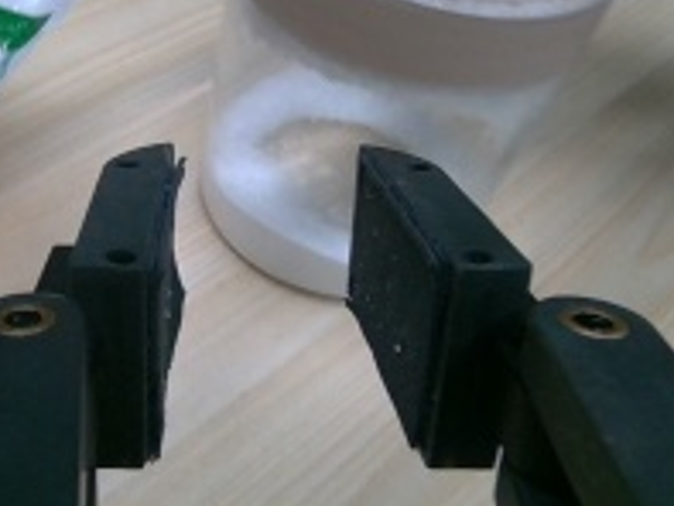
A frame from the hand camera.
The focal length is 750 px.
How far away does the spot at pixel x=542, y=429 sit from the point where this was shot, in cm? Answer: The spot at pixel x=542, y=429 sits about 7.8 cm away.
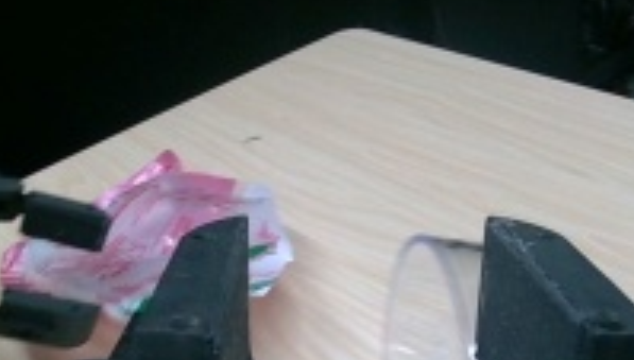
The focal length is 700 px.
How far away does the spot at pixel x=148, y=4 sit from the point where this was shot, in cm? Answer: The spot at pixel x=148, y=4 sits about 130.0 cm away.
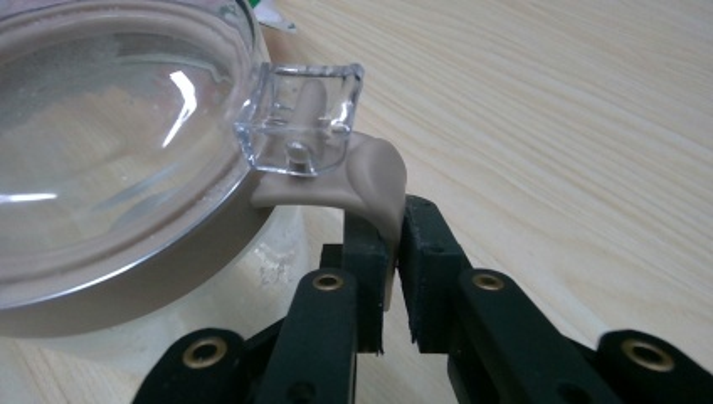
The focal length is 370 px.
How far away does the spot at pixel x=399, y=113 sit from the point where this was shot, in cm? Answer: The spot at pixel x=399, y=113 sits about 20.5 cm away.
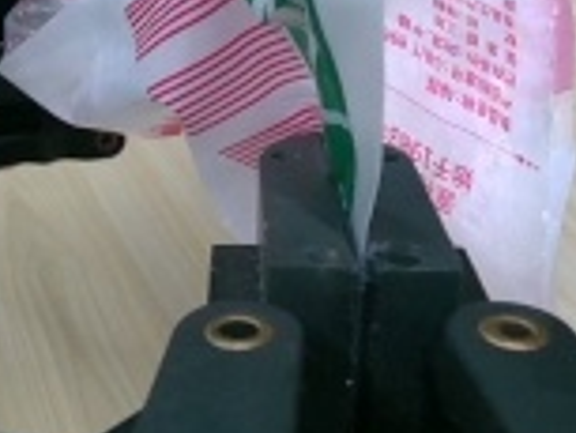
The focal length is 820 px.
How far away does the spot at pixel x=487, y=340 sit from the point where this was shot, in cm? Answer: The spot at pixel x=487, y=340 sits about 7.4 cm away.
